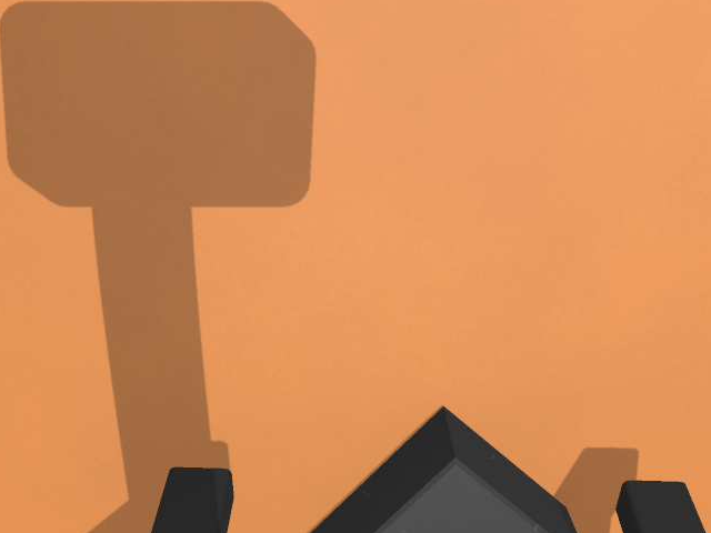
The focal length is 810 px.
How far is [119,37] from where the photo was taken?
0.119 m

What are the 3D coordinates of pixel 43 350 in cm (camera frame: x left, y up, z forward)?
(5.2, -1.4, 13.5)

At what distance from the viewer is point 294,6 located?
11.8cm

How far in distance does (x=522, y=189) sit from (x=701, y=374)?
0.151ft

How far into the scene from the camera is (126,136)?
124mm

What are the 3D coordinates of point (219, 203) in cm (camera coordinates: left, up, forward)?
(2.1, 1.0, 12.7)

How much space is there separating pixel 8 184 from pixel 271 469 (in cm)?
6.5

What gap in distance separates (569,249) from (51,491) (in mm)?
100

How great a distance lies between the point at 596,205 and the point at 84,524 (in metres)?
0.106

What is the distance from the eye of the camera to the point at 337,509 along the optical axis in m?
0.144

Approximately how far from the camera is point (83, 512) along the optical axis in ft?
0.477

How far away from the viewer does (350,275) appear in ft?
0.431

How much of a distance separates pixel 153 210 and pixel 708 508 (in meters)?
0.111

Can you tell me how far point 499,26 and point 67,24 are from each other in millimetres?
63

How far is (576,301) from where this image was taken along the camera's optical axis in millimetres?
133

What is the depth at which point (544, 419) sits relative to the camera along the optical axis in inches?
5.51

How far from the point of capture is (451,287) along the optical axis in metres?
0.132

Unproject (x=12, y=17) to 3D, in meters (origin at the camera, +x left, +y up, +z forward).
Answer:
(0.050, 0.036, 0.118)
